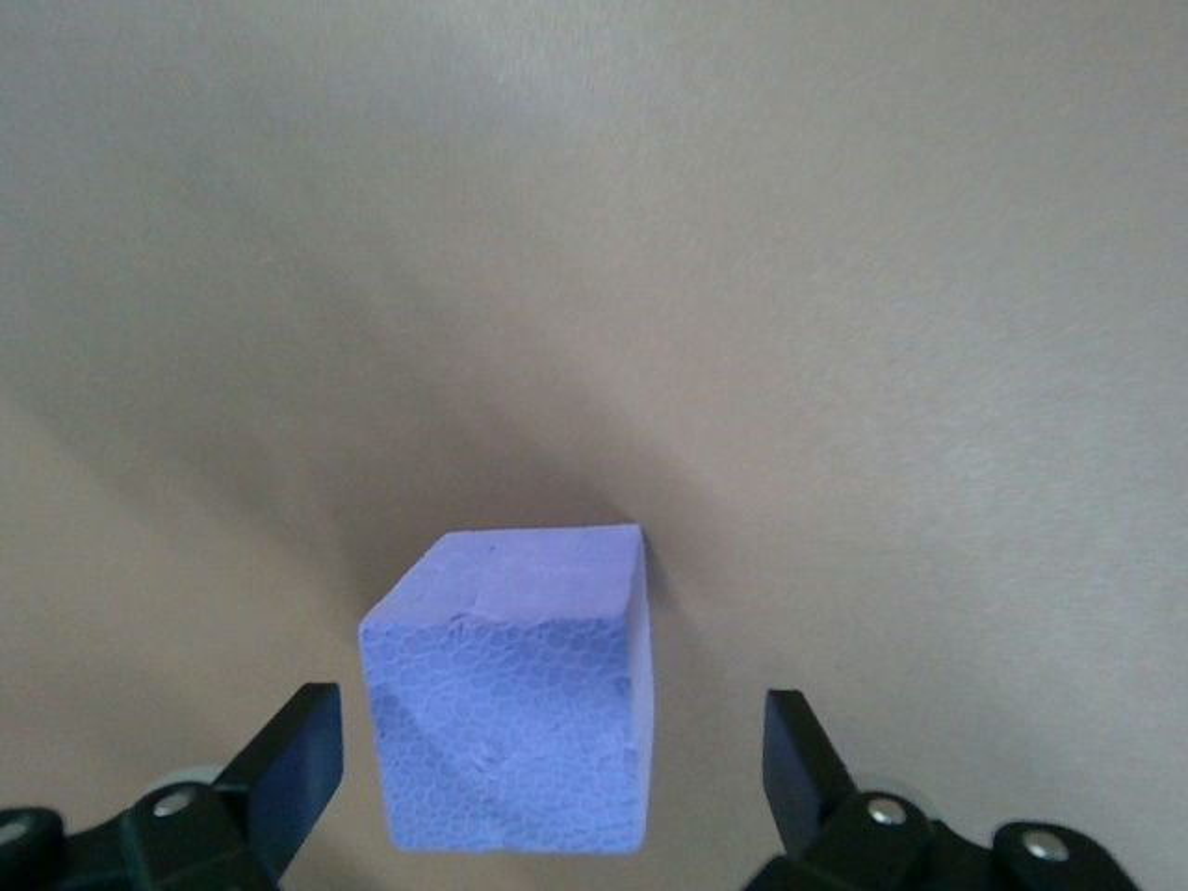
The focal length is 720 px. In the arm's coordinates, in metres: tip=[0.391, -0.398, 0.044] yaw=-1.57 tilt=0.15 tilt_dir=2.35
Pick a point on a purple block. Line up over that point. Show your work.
Purple block: at (509, 648)
Going straight down, the gripper lands at: (554, 725)
Offset right in the image ~ -0.005 m
Offset up in the image ~ 0.027 m
Image right, in the arm's axes = (cos(yaw), sin(yaw)) = (cos(-1.57), sin(-1.57)) = (0.001, -1.000)
Image up, in the arm's axes = (-sin(yaw), cos(yaw)) = (1.000, 0.001)
Move = offset right * image right + offset up * image up = -0.005 * (0.001, -1.000) + 0.027 * (1.000, 0.001) = (0.027, 0.005) m
Goal = tip + move = (0.391, -0.398) + (0.027, 0.005) = (0.418, -0.393) m
Length of the move = sqrt(0.027**2 + 0.005**2) = 0.027 m
Lined up before the move (within 0.02 m)? 0.027 >= 0.02, so no
